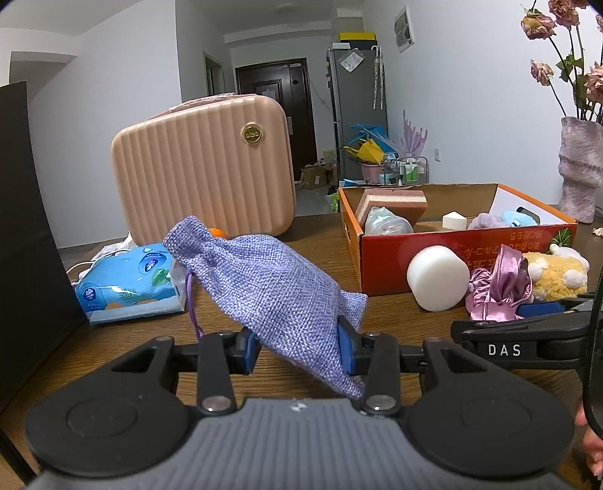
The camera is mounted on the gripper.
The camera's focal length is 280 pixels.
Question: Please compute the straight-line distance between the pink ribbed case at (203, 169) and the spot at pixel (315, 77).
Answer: Best guess: 450.3 centimetres.

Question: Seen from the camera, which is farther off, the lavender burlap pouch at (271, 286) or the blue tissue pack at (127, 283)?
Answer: The blue tissue pack.

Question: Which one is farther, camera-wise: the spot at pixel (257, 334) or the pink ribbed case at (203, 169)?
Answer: That would be the pink ribbed case at (203, 169).

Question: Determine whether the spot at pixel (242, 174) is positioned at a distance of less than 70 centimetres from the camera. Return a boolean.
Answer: true

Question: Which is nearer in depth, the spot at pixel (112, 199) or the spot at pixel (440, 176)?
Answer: The spot at pixel (440, 176) is in front.

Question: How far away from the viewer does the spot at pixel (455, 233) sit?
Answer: 25.7 centimetres from the camera.

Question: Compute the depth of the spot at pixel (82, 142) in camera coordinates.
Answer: I'd estimate 226.3 centimetres.

